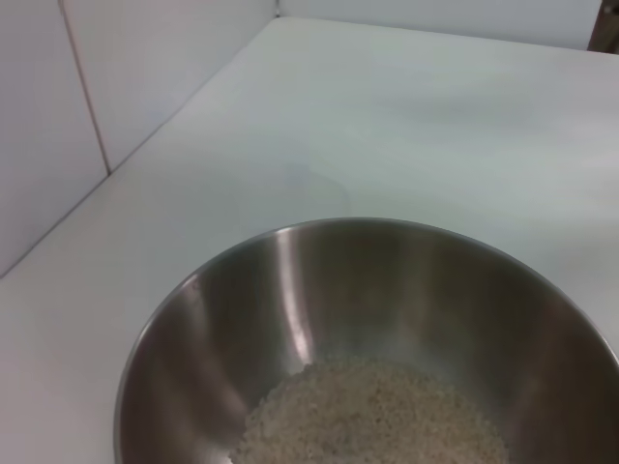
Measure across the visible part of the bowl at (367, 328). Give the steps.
Real span ~ 22.7 cm
Opposite edges: (138, 341), (604, 341)
Span in pixels = 604 - 138 = 466 px
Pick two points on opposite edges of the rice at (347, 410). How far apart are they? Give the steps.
Real span ~ 12.9 cm
Opposite edges: (254, 410), (479, 410)
Span in pixels = 479 - 254 = 225 px
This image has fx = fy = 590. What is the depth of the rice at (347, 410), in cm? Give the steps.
Distance from the camera = focal length * real span / span in pixels = 590 * 12.9 / 225 = 33.8 cm
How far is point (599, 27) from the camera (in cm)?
72.4
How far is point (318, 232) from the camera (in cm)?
36.0
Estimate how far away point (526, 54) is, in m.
0.70
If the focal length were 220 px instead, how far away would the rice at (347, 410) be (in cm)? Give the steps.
Distance from the camera = focal length * real span / span in pixels = 220 * 12.9 / 225 = 12.6 cm
